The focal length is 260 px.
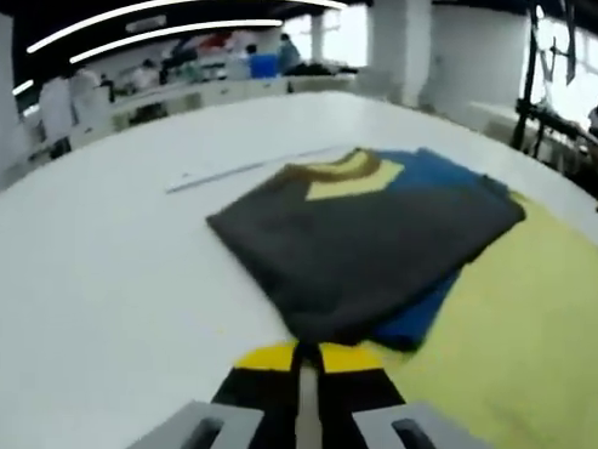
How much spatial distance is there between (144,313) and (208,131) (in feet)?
1.421

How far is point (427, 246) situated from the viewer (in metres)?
0.173

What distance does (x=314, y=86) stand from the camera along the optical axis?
2.575 meters

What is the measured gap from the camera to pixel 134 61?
12.763 feet

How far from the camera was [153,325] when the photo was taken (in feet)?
0.417

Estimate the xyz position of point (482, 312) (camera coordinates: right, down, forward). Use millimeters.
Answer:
(114, 54, 124)

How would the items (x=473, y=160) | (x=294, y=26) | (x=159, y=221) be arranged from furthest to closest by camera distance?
1. (x=294, y=26)
2. (x=473, y=160)
3. (x=159, y=221)

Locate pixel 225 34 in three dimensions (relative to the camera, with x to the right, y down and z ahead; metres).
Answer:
(-1.700, -4.336, 4.533)

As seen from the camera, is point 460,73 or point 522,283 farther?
point 460,73

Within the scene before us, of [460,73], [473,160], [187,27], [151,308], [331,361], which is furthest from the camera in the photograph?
[187,27]

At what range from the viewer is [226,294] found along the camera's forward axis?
0.149 m

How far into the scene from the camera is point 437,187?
0.828ft

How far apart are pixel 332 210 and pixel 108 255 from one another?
0.201m

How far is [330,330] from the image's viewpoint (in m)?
0.120

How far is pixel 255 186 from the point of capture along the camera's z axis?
0.867ft

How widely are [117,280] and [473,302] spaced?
9.78 inches

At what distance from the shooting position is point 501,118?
1.336 metres

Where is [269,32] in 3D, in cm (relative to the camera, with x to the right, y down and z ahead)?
(-71.4, -457.3, 486.0)

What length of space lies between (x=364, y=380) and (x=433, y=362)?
5.6 centimetres

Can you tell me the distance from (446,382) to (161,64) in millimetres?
6268

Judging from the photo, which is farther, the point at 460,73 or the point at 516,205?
the point at 460,73

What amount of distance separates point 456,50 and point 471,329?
16.252ft

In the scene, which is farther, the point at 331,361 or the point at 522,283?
the point at 522,283
